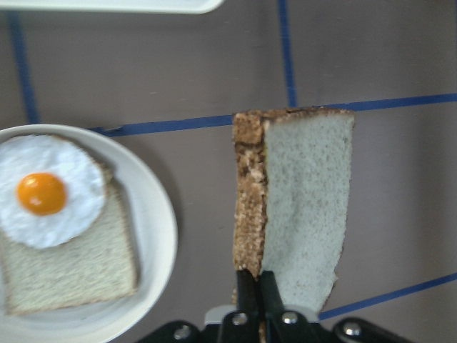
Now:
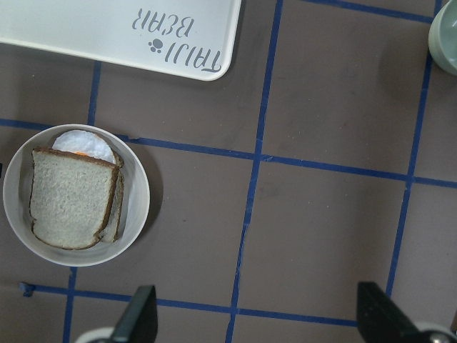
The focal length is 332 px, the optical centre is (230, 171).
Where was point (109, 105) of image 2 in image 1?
[58, 85]
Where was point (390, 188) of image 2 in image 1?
[445, 113]
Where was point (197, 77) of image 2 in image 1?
[188, 12]
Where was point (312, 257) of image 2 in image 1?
[381, 222]
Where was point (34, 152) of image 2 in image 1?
out of view
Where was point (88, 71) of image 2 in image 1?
[4, 35]
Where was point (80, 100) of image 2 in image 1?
[4, 87]
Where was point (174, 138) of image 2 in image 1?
[175, 113]
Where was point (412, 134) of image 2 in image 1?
[455, 42]
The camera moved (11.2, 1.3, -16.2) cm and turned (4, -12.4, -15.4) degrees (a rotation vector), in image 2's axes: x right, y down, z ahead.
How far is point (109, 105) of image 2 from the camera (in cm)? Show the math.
Match in image 1: (58, 85)
Lens distortion: small
With the camera's turn undone = (58, 85) rotated by (-4, 12.4, 15.4) degrees = (165, 85)
Parallax in x = 165 − 109 = 56 px
Pixels from centre = 165 − 230 = -65 px
Depth = (focal length × move right − pixels from centre × move ahead) ÷ parallax = (332 × 11.2 − (-65) × (-16.2)) ÷ 56 = (3718.4 − 1053) ÷ 56 = 2665.4 ÷ 56 = 47.6 cm
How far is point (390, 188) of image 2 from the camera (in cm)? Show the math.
Match in image 1: (445, 113)
Lens distortion: small
With the camera's turn undone = (445, 113) rotated by (-4, 12.4, 15.4) degrees = (570, 209)
Parallax in x = 570 − 390 = 180 px
Pixels from centre = 570 − 230 = 340 px
Depth = (focal length × move right − pixels from centre × move ahead) ÷ parallax = (332 × 11.2 − 340 × (-16.2)) ÷ 180 = (3718.4 − (-5508)) ÷ 180 = 9226.4 ÷ 180 = 51.3 cm
